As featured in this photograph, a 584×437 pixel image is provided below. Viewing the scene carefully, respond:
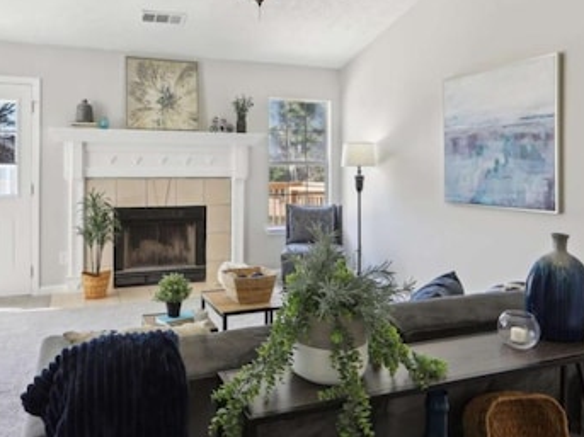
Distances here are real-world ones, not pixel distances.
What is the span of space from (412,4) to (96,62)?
3.12 metres

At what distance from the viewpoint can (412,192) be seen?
470 cm

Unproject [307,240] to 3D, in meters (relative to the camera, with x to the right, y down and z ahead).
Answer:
(0.14, 0.21, 5.24)

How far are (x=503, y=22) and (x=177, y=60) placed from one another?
3095 millimetres

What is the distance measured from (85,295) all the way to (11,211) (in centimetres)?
109

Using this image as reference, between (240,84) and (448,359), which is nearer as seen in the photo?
(448,359)

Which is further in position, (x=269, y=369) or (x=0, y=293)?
(x=0, y=293)

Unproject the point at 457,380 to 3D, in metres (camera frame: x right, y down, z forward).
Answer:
(0.45, 0.44, 1.48)

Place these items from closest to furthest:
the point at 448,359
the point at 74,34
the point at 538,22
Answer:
the point at 448,359
the point at 538,22
the point at 74,34

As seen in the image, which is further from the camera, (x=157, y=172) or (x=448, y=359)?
(x=157, y=172)

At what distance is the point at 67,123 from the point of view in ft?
15.3

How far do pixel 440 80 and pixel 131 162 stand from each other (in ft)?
10.1

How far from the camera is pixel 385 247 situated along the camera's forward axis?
16.8 ft

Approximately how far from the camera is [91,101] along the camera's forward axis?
4.73 m

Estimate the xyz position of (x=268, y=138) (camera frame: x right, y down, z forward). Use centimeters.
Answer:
(-29, -93, 557)

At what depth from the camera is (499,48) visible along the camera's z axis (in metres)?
3.68

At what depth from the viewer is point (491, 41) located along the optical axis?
374 centimetres

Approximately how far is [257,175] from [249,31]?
164cm

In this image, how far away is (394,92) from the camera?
4857mm

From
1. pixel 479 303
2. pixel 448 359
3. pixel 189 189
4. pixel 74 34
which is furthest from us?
pixel 189 189

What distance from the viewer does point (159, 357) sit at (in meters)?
1.36

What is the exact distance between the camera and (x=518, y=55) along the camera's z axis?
3556mm

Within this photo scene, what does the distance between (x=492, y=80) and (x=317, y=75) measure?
2404 millimetres
